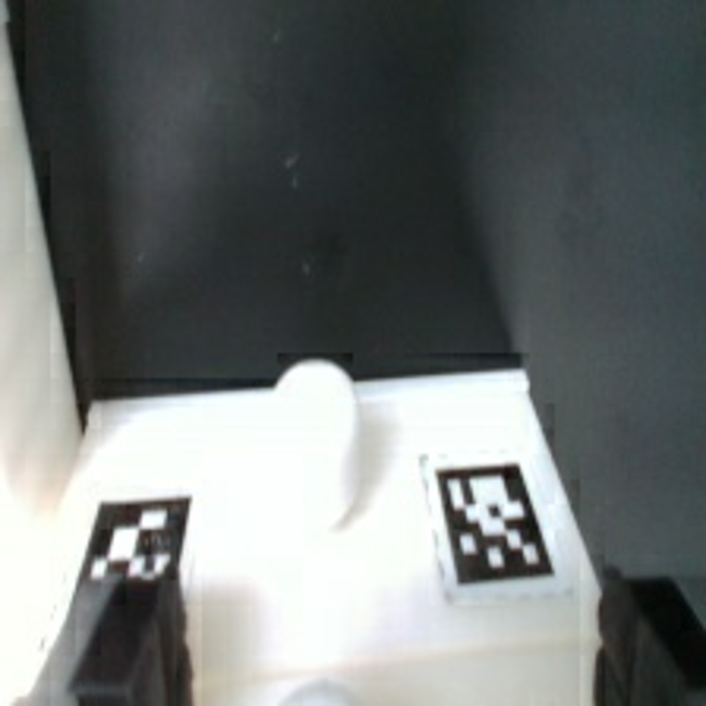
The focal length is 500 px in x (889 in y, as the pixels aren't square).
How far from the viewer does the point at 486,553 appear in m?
0.108

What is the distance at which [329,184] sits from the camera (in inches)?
4.54

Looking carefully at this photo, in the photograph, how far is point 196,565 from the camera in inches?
4.19

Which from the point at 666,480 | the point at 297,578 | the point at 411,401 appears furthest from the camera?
the point at 666,480

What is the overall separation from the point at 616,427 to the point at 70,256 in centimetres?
14.6

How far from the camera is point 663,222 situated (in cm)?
12.6

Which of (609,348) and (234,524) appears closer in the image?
(234,524)

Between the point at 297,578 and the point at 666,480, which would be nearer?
the point at 297,578

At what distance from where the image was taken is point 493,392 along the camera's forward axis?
0.132m

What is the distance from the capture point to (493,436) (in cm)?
12.4

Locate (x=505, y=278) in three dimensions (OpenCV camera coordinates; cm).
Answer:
(3.8, -1.0, 12.7)

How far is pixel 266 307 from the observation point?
4.86 inches

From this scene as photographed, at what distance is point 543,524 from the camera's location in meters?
0.111

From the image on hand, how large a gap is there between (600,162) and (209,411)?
0.102 metres

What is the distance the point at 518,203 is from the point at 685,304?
0.052 meters

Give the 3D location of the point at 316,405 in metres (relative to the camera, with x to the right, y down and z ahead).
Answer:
(-0.008, 0.007, 0.101)

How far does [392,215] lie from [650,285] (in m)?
0.070

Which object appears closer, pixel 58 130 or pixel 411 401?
pixel 58 130

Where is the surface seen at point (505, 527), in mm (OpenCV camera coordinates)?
(33, 23, 111)

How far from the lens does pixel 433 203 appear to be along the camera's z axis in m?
0.119

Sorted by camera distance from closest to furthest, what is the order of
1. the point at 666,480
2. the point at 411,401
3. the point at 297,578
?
the point at 297,578 → the point at 411,401 → the point at 666,480

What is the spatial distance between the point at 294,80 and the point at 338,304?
0.033 meters

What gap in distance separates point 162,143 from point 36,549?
2.26 inches
